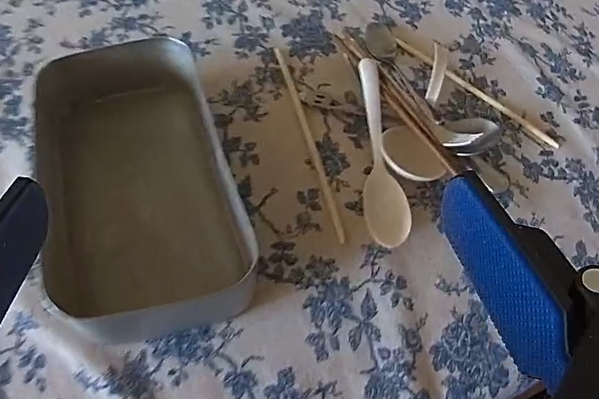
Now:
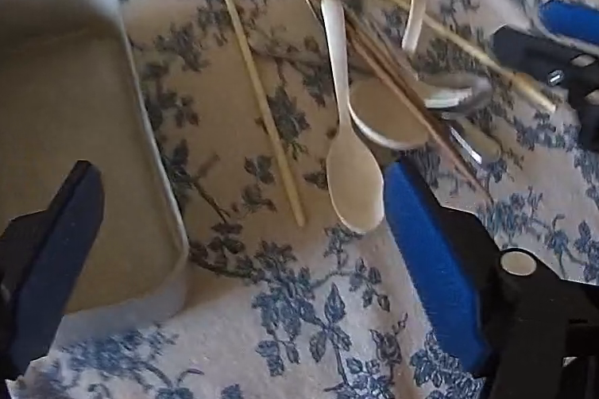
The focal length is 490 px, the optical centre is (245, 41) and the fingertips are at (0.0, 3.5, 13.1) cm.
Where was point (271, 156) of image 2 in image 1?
[318, 189]
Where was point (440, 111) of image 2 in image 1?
[455, 151]
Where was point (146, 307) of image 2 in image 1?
[218, 307]
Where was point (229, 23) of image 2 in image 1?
[282, 80]
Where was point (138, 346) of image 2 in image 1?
[212, 338]
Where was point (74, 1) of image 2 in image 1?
[153, 61]
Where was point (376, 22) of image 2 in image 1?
[404, 77]
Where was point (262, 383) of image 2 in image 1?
[310, 366]
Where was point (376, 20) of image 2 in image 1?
[405, 75]
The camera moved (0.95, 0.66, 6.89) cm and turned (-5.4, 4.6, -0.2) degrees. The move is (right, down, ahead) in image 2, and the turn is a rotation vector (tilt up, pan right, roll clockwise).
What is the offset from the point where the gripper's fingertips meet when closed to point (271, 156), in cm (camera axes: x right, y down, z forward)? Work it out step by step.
In image 1: (318, 189)
Lens distortion: too large to triangulate
Depth ≈ 27.6 cm
Right of the camera = (x - centre x) * depth / focal length = (271 - 245) * 27.6 / 490 = 1.5 cm
Down from the camera = (y - centre y) * depth / focal length = (156 - 41) * 27.6 / 490 = 6.5 cm
From the fingertips = (right, down, depth) - fingertips = (1.5, 6.5, 27.6) - (0.0, 3.5, 13.1) = (1.5, 3.0, 14.5) cm
Is that point where the fingertips would close? no
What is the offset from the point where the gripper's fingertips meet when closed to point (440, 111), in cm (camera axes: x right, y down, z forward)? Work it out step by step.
In image 1: (455, 151)
Lens distortion: too large to triangulate
Depth ≈ 27.8 cm
Right of the camera ≈ 11.8 cm
Down from the camera ≈ 4.2 cm
From the fingertips = (right, down, depth) - fingertips = (11.8, 4.2, 27.8) - (0.0, 3.5, 13.1) = (11.8, 0.7, 14.7) cm
Is that point where the fingertips would close? no
